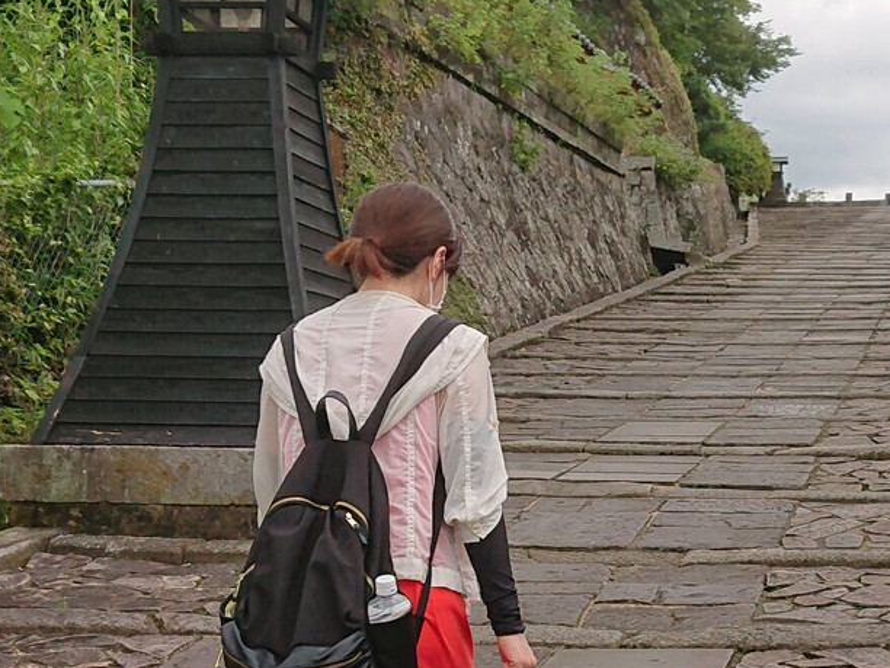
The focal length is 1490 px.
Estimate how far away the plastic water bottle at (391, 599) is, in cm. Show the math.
Edge pixels: (388, 573), (388, 623)
Physical size ≈ 8.9 cm
Size in the image = 623 - 573 = 50 px
Depth = focal length × physical size / size in the image = 1490 × 8.9 / 50 = 265.2 cm
